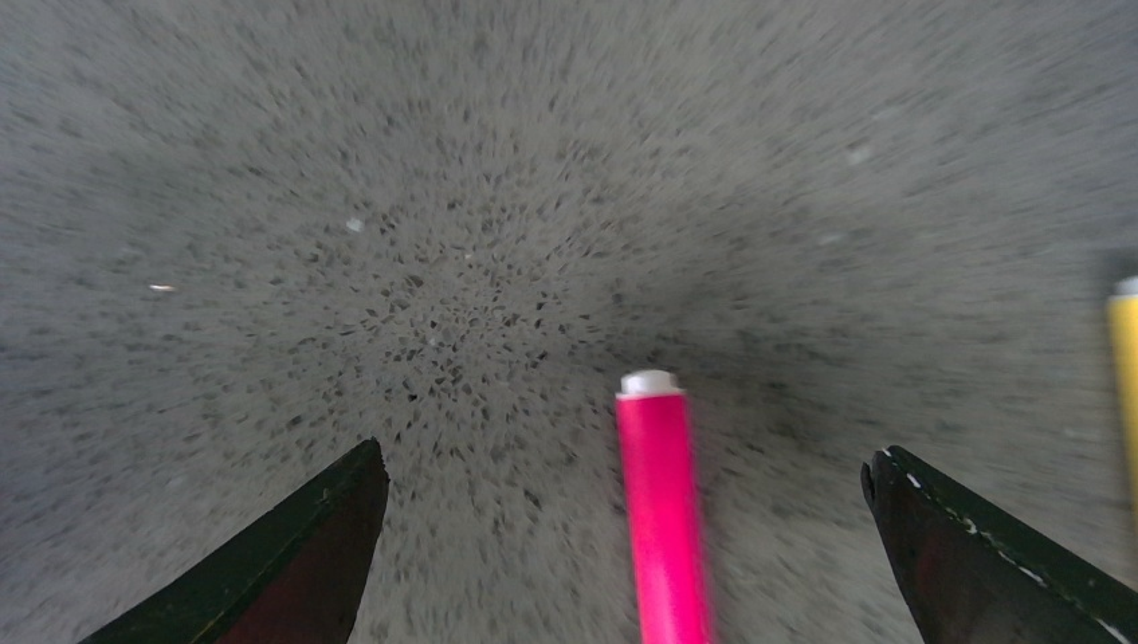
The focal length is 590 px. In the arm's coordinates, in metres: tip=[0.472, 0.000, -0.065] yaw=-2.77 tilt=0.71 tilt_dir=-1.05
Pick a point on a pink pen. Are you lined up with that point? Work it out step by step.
Pink pen: pixel (658, 456)
Where the gripper would land if lowered vertically: (622, 462)
Error right in the picture ≈ 0.007 m
Error up in the picture ≈ 0.002 m
Picture right, in the arm's axes = (cos(yaw), sin(yaw)) = (cos(-2.77), sin(-2.77)) = (-0.932, -0.363)
Picture up, in the arm's axes = (-sin(yaw), cos(yaw)) = (0.363, -0.932)
Move = error right * picture right + error up * picture up = 0.007 * (-0.932, -0.363) + 0.002 * (0.363, -0.932) = (-0.006, -0.004) m
New position = tip + move = (0.472, 0.000) + (-0.006, -0.004) = (0.466, -0.004) m
Length of the move = sqrt((-0.006)^2 + (-0.004)^2) = 0.007 m
Lined up (within 0.02 m)? 0.007 < 0.02, so yes
